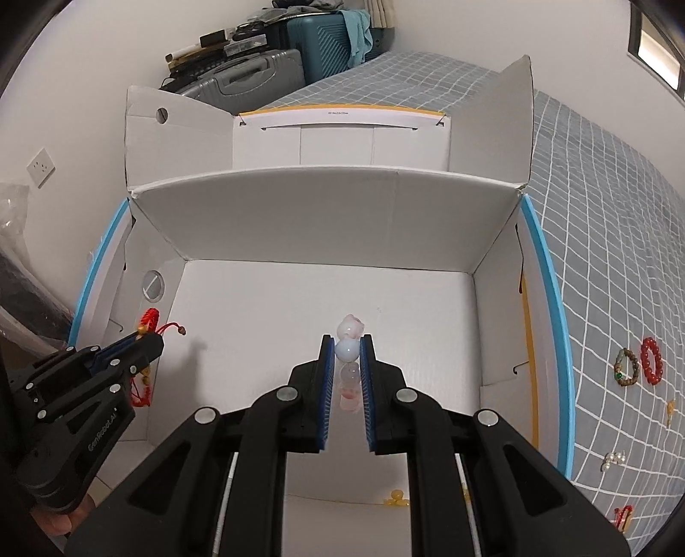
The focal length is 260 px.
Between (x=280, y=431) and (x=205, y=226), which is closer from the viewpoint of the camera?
(x=280, y=431)

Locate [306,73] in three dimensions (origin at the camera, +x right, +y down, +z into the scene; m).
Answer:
(-0.148, -0.697, 0.684)

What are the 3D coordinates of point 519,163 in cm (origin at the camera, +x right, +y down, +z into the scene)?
(12.6, -8.5, 15.2)

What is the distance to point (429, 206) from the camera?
7.08 inches

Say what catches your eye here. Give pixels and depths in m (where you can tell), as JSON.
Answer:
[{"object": "pink bead bracelet", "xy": [350, 327]}, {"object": "open white cardboard box", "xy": [299, 205], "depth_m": 0.192}, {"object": "yellow beads", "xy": [395, 497], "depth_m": 0.160}, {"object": "grey checked bed", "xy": [600, 256]}]

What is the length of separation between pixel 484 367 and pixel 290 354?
0.172m

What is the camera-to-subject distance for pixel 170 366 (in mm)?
217

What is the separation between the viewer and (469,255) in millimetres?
224

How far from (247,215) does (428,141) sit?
28.8 cm

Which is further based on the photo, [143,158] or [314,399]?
[143,158]

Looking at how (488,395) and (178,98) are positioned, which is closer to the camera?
(488,395)

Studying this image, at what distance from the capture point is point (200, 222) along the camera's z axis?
8.38 inches

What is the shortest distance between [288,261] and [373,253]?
8.7 centimetres

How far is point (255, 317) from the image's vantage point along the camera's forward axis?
242 mm

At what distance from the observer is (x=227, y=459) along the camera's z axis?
58 mm

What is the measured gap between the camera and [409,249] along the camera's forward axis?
22.9 cm

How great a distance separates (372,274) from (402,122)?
0.246 metres

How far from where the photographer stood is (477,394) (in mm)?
195
